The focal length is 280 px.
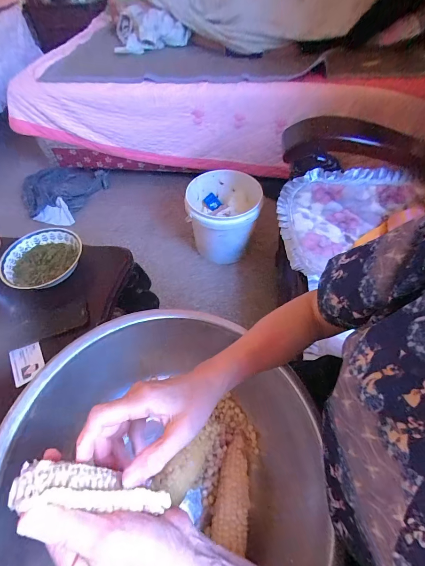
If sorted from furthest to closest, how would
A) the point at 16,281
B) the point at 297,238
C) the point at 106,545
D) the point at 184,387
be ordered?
the point at 297,238 → the point at 16,281 → the point at 184,387 → the point at 106,545

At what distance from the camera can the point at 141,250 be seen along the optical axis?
1.273 meters

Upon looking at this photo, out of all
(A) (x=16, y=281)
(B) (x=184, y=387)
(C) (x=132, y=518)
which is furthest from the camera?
(A) (x=16, y=281)

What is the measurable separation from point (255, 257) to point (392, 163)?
601mm

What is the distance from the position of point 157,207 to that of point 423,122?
1.246m

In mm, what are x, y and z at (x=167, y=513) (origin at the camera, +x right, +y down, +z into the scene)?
(-39, 201, 245)

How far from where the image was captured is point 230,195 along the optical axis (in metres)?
1.197

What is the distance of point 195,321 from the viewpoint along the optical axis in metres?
0.431

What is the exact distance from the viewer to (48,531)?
0.197 meters

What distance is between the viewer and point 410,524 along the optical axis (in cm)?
19.5

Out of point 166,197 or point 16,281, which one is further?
point 166,197

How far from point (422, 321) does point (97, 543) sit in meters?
0.292

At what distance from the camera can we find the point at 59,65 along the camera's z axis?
1.404 metres

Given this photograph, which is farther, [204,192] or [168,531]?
[204,192]

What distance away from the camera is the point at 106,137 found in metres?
1.392

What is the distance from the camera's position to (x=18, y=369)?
0.535 m

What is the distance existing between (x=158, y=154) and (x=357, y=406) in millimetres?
1472

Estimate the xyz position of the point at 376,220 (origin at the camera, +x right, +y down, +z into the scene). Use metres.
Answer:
(0.536, -0.206, 0.897)

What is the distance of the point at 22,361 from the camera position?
0.539 meters

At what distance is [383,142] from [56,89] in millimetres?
1389

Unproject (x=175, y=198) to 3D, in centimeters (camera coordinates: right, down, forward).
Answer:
(-19.6, -44.8, 145.3)

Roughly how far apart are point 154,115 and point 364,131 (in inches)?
36.04
